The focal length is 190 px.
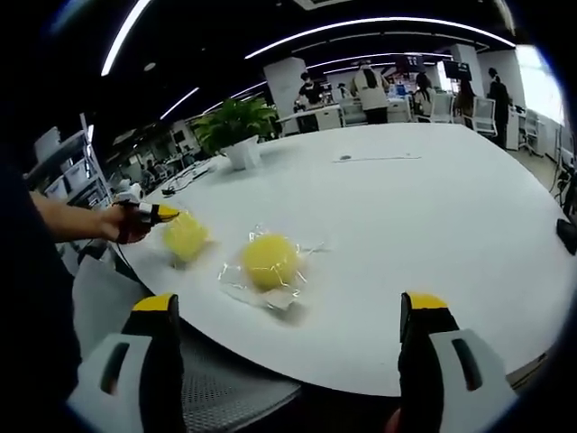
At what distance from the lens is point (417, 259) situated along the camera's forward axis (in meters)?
0.210

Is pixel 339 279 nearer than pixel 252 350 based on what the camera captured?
No

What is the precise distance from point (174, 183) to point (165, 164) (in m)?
4.589

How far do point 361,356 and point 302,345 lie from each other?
0.214ft

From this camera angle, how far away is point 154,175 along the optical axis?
4.588 meters

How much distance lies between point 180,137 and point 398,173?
5751 mm

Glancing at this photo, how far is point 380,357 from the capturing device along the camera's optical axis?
5.15 inches

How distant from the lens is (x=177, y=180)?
4.194ft

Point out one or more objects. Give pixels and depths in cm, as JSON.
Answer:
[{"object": "round yellow wrapped block", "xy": [269, 260], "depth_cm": 24.9}]

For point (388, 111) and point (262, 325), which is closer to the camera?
point (262, 325)

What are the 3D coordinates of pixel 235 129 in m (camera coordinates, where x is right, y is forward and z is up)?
(-0.222, 0.702, 0.342)

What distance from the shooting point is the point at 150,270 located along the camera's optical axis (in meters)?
0.376

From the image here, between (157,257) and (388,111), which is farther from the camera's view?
(388,111)

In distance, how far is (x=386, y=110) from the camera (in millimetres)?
2191

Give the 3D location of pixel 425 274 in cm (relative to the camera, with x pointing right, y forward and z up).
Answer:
(17.2, 18.7, -7.8)

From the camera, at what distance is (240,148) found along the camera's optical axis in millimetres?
746

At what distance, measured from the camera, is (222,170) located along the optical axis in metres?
1.004

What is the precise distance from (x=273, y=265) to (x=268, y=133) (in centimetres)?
71.9
